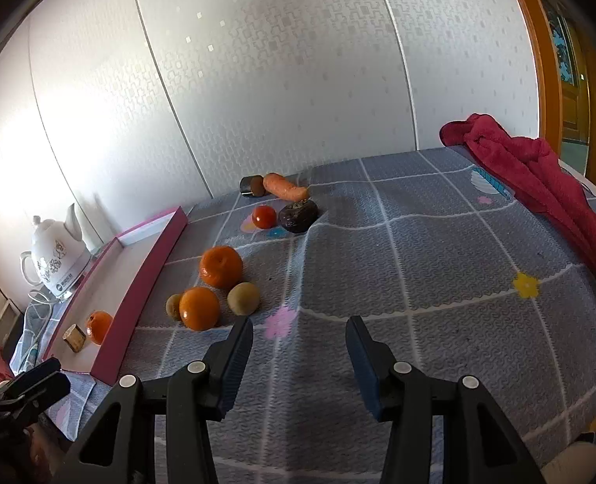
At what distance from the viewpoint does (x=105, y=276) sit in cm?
32.9

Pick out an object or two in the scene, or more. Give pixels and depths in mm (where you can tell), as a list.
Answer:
- white kettle (56, 257)
- dark wrinkled fruit (298, 216): 246 mm
- carrot (284, 187): 314 mm
- short brown stub (74, 337)
- red towel (539, 179)
- pink-rimmed tray (147, 257): 254 mm

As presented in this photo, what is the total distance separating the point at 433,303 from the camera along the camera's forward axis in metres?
0.145

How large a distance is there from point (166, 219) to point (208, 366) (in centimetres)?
37.0

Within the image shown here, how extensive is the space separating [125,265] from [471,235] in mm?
482

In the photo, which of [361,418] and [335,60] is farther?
[335,60]

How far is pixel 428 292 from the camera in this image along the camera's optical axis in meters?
0.153

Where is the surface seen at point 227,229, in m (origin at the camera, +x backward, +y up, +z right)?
(-0.309, 0.017, -0.093)

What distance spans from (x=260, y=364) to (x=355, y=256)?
0.390ft

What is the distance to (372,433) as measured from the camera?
9.2 cm

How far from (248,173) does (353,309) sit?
1.084ft

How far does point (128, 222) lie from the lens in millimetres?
471

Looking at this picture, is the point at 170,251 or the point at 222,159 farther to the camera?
the point at 222,159

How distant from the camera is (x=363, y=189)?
291mm

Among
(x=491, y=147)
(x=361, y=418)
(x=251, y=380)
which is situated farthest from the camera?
(x=491, y=147)

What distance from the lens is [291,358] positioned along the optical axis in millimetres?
134

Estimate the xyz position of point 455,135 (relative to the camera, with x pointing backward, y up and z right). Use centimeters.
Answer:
(-33.0, 19.4, 27.9)

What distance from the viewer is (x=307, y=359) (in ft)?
0.434
